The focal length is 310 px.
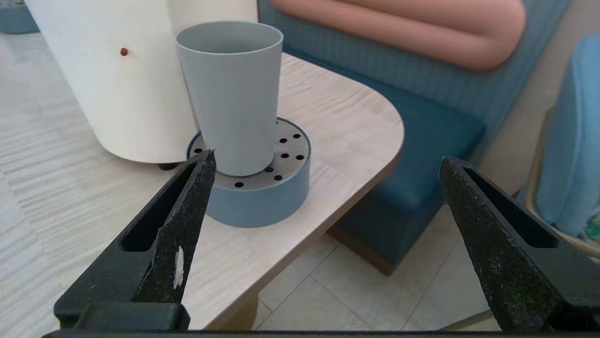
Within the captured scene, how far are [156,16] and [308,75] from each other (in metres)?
0.317

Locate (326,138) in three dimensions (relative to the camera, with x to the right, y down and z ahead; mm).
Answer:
(38, -42, 395)

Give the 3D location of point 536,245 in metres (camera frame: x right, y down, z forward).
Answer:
(0.064, 0.020, 0.081)

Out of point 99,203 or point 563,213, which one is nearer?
point 99,203

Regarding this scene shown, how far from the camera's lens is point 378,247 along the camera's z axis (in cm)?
93.9

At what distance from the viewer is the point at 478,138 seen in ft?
3.221

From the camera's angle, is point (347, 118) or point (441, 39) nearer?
point (347, 118)

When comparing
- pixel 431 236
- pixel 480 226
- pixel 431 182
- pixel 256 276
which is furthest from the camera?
pixel 431 236

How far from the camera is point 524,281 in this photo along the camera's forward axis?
0.072 m

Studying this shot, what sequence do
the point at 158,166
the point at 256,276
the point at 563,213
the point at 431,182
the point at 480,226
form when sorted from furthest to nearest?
the point at 431,182
the point at 563,213
the point at 158,166
the point at 256,276
the point at 480,226

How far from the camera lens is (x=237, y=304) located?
0.241 metres

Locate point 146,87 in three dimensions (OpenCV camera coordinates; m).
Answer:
(-0.132, -0.074, 0.271)

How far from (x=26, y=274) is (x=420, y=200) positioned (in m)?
0.705

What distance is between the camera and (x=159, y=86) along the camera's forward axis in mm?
273

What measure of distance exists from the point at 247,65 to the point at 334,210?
16.5 centimetres

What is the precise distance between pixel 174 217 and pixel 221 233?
0.203 meters

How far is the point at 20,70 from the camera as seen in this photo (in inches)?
21.25

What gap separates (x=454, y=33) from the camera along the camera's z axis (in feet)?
2.952

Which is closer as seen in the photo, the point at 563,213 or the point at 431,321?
the point at 563,213

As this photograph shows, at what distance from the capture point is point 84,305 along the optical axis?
6.3cm

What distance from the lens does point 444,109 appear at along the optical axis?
1026 millimetres

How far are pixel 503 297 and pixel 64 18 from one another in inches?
12.85

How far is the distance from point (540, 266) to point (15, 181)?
44.3 centimetres
